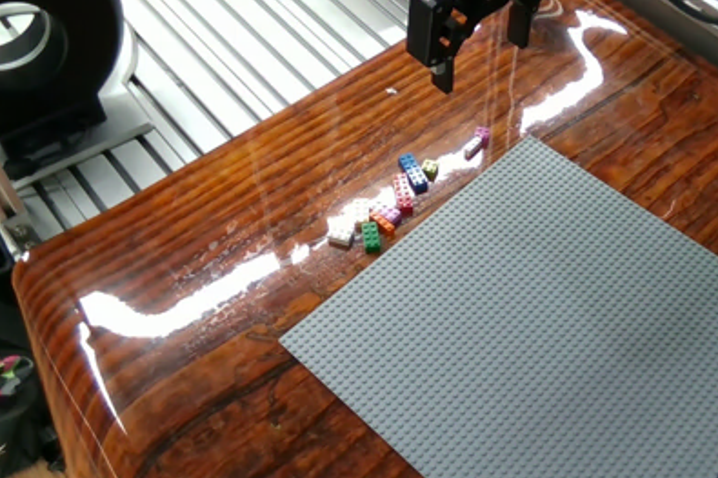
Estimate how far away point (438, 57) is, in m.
0.686
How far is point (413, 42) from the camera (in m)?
0.674
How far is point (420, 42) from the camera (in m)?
0.671
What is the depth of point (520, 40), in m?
0.753
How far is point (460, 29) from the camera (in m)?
0.668
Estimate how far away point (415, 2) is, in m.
0.644
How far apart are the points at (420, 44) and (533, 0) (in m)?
0.115
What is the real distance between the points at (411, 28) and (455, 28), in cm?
3.5
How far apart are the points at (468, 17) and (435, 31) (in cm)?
3.1
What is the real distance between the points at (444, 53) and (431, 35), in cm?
2.9
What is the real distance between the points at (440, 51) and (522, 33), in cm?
10.2
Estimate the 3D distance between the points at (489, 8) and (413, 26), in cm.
6.9
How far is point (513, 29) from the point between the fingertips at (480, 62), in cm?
4.5
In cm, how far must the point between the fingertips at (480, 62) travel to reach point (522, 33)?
4.6
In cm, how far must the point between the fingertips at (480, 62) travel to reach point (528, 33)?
5.0
